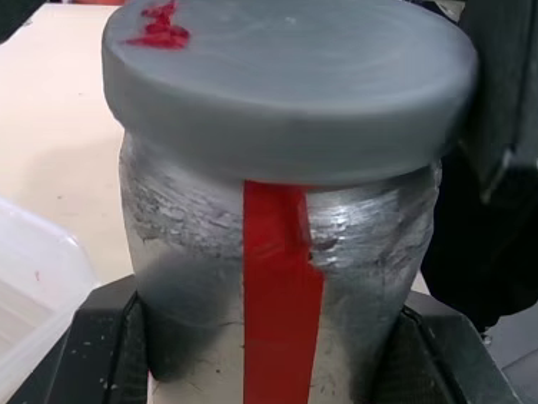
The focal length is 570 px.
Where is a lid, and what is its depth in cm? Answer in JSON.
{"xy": [281, 82], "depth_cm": 6.0}
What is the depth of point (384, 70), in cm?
6.3
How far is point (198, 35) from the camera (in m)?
0.070
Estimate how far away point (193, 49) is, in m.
0.066
